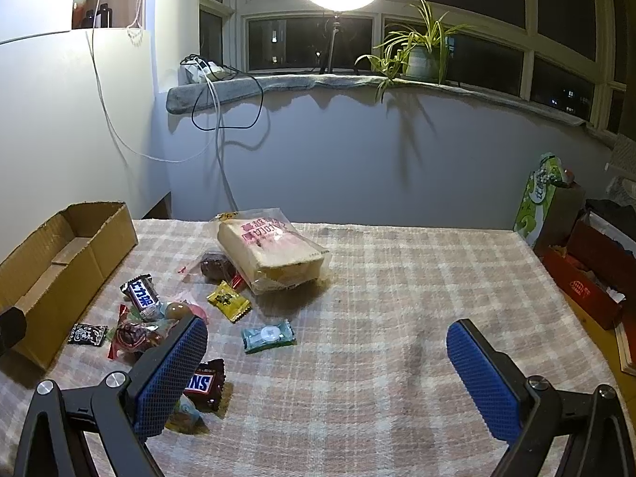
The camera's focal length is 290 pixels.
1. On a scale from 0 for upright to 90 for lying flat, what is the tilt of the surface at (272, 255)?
77°
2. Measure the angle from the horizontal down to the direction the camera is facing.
33°
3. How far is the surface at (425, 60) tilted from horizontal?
87°
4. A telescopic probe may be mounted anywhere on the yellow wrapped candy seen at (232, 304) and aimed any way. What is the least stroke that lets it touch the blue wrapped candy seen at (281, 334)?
22mm
